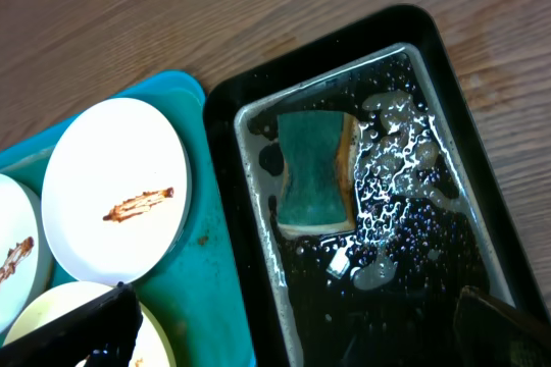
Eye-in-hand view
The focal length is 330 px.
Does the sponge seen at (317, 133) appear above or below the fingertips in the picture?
The sponge seen at (317, 133) appears above the fingertips in the picture.

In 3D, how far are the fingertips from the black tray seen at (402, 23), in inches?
It's 8.8 in.

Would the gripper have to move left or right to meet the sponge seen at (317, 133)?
Right, no doubt.

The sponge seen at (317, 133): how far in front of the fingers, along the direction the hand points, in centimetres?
About 16.9 cm along the axis.

